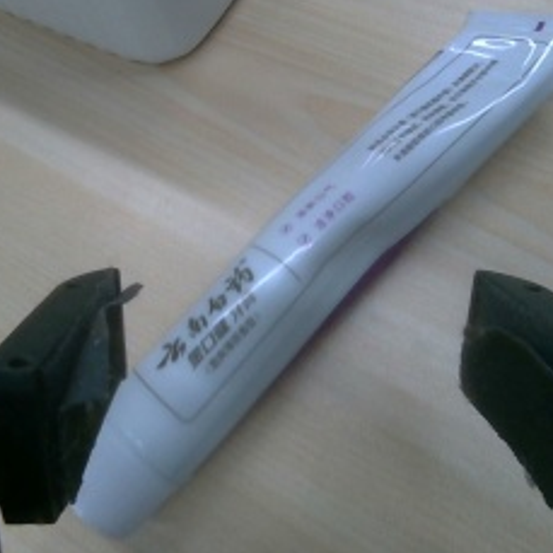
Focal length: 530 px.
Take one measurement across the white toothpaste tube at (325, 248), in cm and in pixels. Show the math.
Real span: about 2.7 cm
Edges: (286, 211), (358, 279)
Span in the image = sqrt((358 - 286)^2 + (279 - 211)^2) = 99 px
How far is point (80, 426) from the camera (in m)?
0.075
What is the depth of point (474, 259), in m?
0.156
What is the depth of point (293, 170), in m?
0.176
